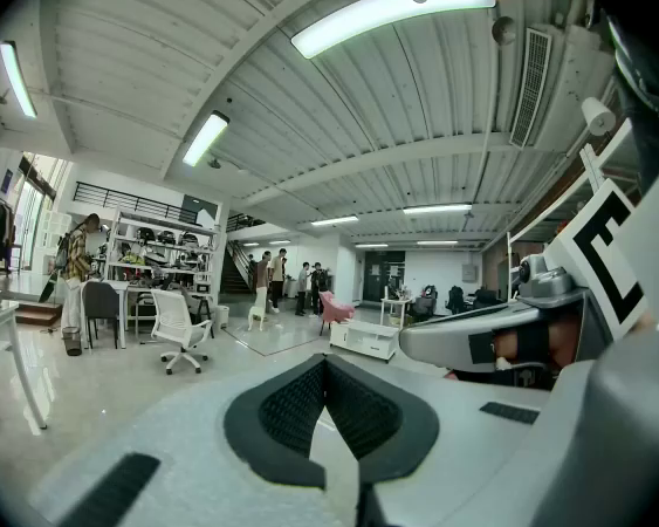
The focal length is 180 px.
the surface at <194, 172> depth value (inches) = 107
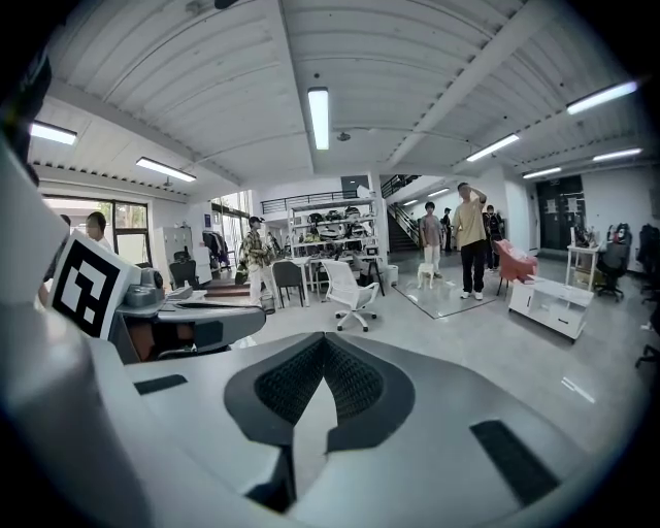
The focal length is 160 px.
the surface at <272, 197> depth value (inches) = 182
